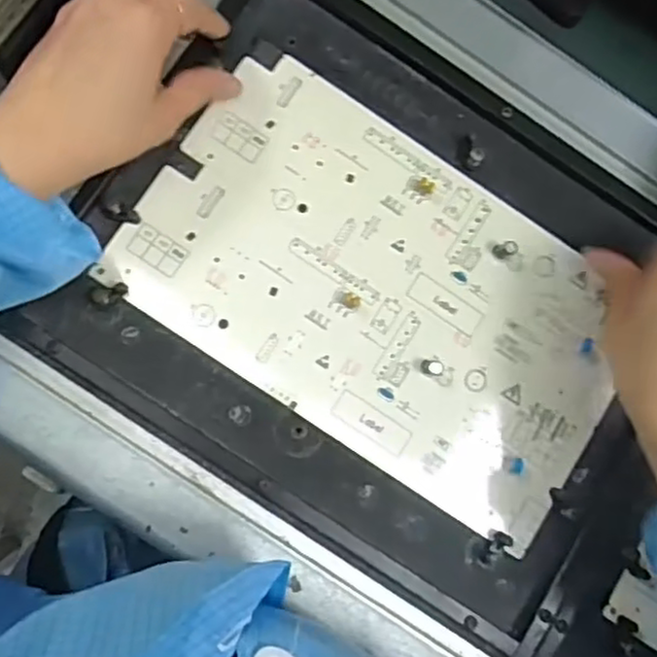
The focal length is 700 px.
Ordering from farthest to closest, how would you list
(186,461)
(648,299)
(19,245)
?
(186,461) > (648,299) > (19,245)

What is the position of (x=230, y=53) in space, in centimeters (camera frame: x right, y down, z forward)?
(-5.7, -16.1, 40.9)

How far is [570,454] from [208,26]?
0.316 m

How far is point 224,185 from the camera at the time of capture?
402mm

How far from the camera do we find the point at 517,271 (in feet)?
1.386

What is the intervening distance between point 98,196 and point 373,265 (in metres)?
0.161

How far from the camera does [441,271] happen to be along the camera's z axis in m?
0.417

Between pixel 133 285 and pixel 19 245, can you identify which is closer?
pixel 19 245

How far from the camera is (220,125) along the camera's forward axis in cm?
40.4

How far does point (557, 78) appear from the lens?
1.468ft

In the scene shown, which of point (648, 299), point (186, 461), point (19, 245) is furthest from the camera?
point (186, 461)

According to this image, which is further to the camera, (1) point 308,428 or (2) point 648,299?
(1) point 308,428

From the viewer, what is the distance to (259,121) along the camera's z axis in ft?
1.340

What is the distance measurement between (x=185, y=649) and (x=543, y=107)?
36.6cm

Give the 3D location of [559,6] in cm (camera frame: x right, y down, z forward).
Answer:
(14.2, -19.8, 43.7)

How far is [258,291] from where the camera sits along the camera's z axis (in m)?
0.400

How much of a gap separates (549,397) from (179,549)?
0.227 m

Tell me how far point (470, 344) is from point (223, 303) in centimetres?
14.6

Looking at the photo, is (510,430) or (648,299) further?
(510,430)

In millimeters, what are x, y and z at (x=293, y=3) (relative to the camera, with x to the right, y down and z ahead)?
(-21, -193, 416)

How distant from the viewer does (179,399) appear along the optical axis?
388 millimetres

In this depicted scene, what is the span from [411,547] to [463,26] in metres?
0.311

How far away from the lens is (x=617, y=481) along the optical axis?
0.408 m
